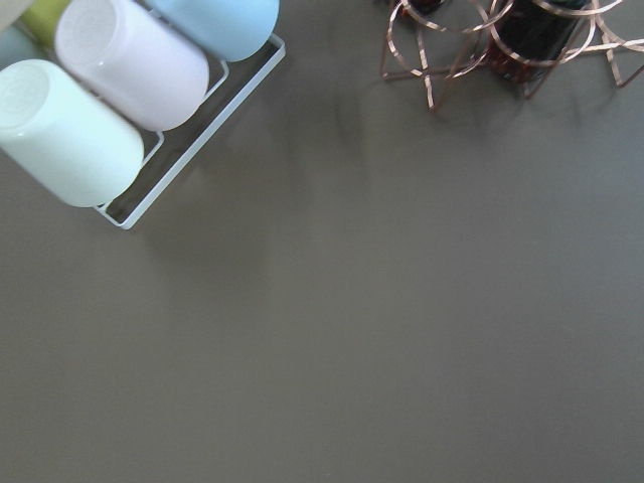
Give the 3D distance separating pixel <353, 419> and pixel <6, 288>. (in millimetres) Just the number. Answer: 337
Tell me how far into the scene pixel <75, 231> sits, measured from the camera. (in millimetres) Just the number. Answer: 435
What's the depth to pixel <186, 289>? (in millimetres) Just the number. Answer: 413
Camera distance of pixel <6, 288>? (in millimetres) Just the number. Answer: 431
I need the actual distance from pixel <186, 289> to pixel <397, 237>, not the on-screen one. (in millimetres) Just the number. Answer: 190
